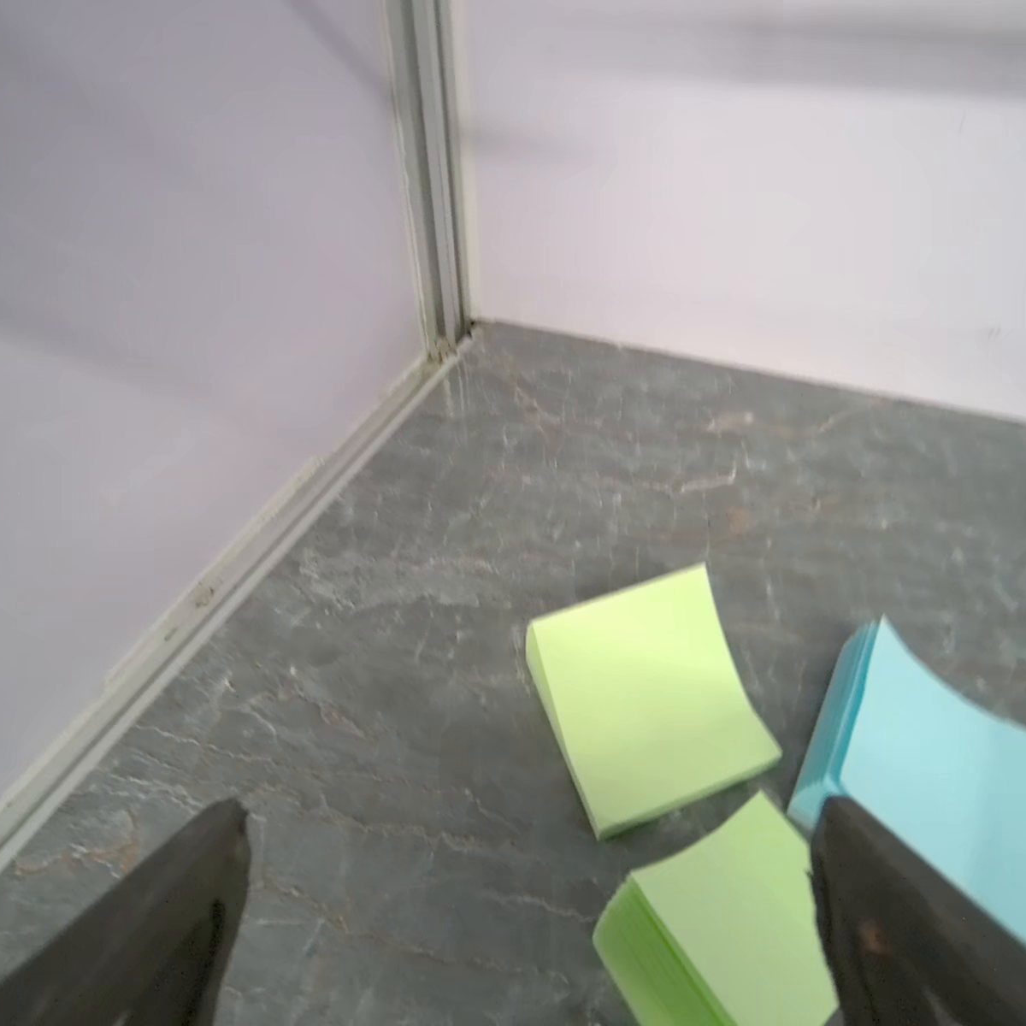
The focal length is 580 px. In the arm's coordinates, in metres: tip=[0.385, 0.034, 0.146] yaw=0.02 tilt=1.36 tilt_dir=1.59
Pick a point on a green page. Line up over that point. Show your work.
Green page: at (660, 732)
Spot straight below the gripper: (512, 1023)
Error right in the image ≈ 0.057 m
Error up in the image ≈ 0.079 m
Image right, in the arm's axes = (cos(yaw), sin(yaw)) = (cos(0.02), sin(0.02)) = (1.000, 0.020)
Image up, in the arm's axes = (-sin(yaw), cos(yaw)) = (-0.020, 1.000)
Move = error right × image right + error up × image up = 0.057 × (1.000, 0.020) + 0.079 × (-0.020, 1.000) = (0.055, 0.080) m
New position = tip + move = (0.385, 0.034) + (0.055, 0.080) = (0.440, 0.114) m
Length of the move = √(0.055² + 0.080²) = 0.097 m
Lined up before moving (within 0.02 m)? 0.097 ≥ 0.02, so no
